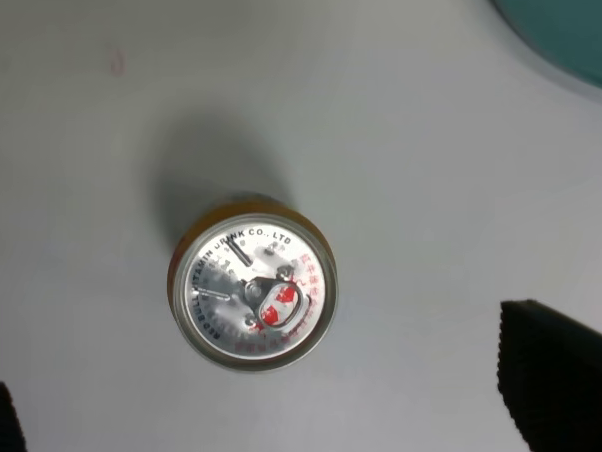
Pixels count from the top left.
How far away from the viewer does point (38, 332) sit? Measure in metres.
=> 0.273 meters
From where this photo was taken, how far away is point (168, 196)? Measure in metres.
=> 0.275 meters
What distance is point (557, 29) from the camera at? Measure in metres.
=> 0.270 meters
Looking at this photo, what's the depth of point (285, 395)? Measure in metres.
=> 0.284 meters
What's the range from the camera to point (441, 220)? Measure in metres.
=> 0.282 meters
